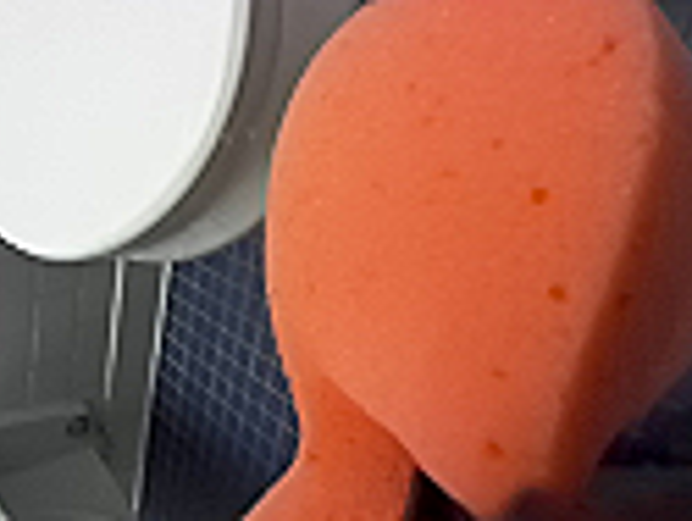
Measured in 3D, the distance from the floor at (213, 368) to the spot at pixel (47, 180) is 736 millimeters.
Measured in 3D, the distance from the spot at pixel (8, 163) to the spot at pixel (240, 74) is 292 millimeters.
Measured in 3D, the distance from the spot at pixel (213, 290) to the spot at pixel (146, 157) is 765 millimeters.
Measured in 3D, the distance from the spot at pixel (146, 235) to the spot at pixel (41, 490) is 925 millimeters.
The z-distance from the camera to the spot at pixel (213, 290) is 1033 millimeters.
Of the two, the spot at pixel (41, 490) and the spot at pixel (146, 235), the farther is the spot at pixel (41, 490).
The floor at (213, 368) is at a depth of 1055 millimeters.
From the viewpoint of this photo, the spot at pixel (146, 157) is 296 millimeters away.
